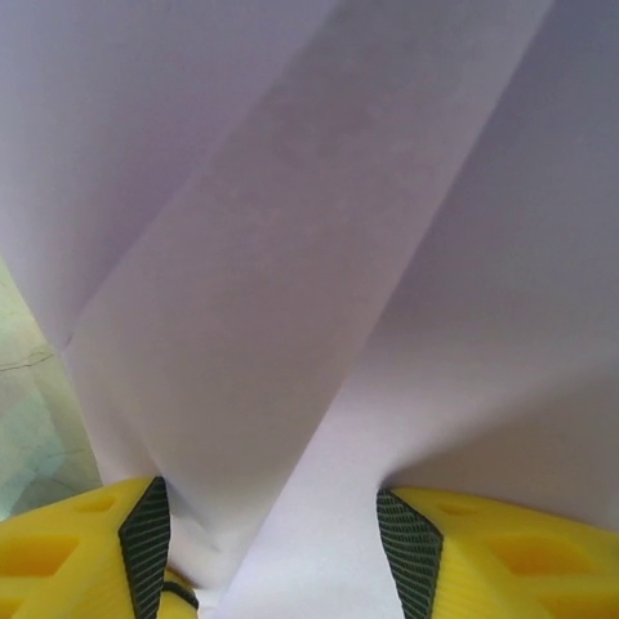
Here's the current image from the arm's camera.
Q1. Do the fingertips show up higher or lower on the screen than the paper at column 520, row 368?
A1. lower

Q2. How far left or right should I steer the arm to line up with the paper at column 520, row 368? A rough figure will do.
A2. right: 0.03m

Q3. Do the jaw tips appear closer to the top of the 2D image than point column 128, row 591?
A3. yes

